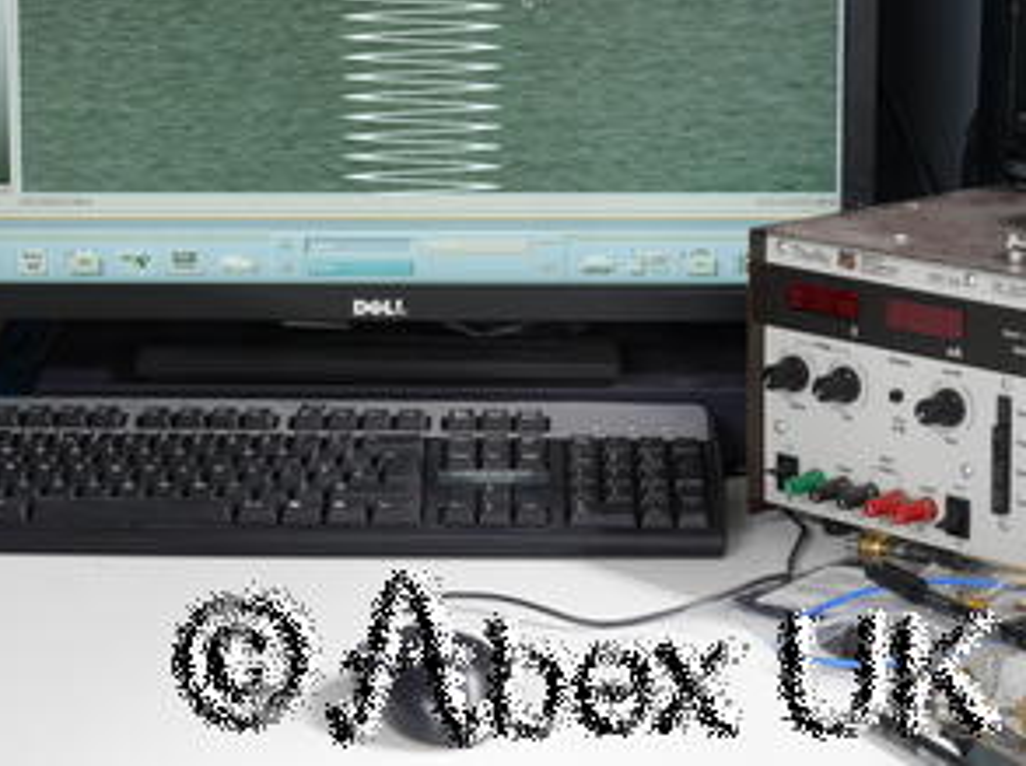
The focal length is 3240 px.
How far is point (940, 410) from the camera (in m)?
1.658
